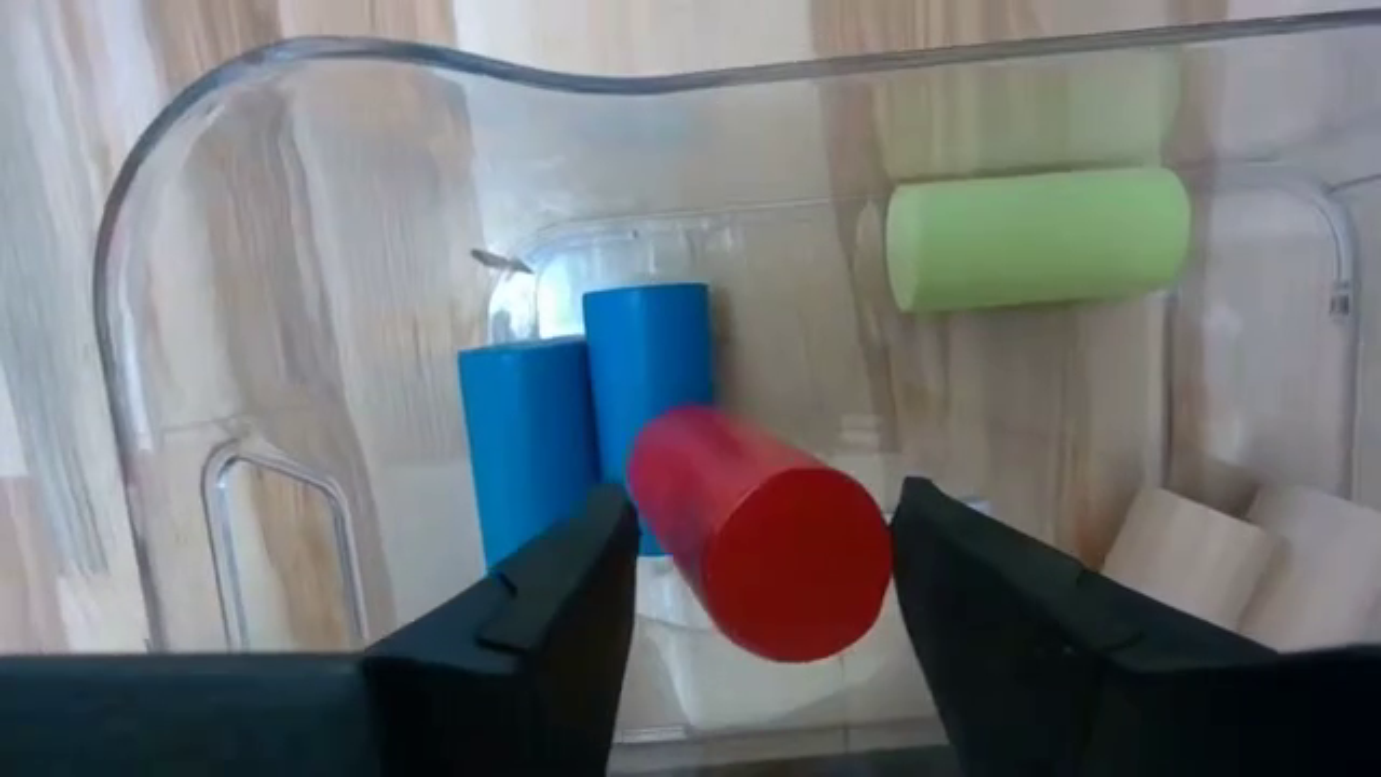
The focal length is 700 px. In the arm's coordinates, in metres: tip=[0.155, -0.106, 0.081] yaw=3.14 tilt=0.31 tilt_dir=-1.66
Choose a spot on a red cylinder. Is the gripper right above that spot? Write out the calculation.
Red cylinder: at (769, 529)
Where the gripper would land: (761, 517)
Offset right in the picture ≈ -0.001 m
Offset up in the picture ≈ 0.002 m
Picture right, in the arm's axes = (cos(yaw), sin(yaw)) = (cos(3.14), sin(3.14)) = (-1.000, 0.002)
Picture up, in the arm's axes = (-sin(yaw), cos(yaw)) = (-0.002, -1.000)
Move = offset right * picture right + offset up * picture up = -0.001 * (-1.000, 0.002) + 0.002 * (-0.002, -1.000) = (0.001, -0.002) m
New position = tip + move = (0.155, -0.106) + (0.001, -0.002) = (0.156, -0.108) m
Distance to move = sqrt(0.001^2 + (-0.002)^2) = 0.002 m
Lined up (within 0.02 m)? 0.002 < 0.02, so yes
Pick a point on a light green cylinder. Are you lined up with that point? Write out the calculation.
Light green cylinder: at (1036, 238)
Where the gripper would land: (761, 517)
Offset right in the picture ≈ 0.064 m
Offset up in the picture ≈ 0.051 m
Picture right, in the arm's axes = (cos(yaw), sin(yaw)) = (cos(3.14), sin(3.14)) = (-1.000, 0.002)
Picture up, in the arm's axes = (-sin(yaw), cos(yaw)) = (-0.002, -1.000)
Move = offset right * picture right + offset up * picture up = 0.064 * (-1.000, 0.002) + 0.051 * (-0.002, -1.000) = (-0.064, -0.051) m
New position = tip + move = (0.155, -0.106) + (-0.064, -0.051) = (0.091, -0.157) m
Distance to move = sqrt((-0.064)^2 + (-0.051)^2) = 0.082 m
Lined up (within 0.02 m)? 0.082 >= 0.02, so no
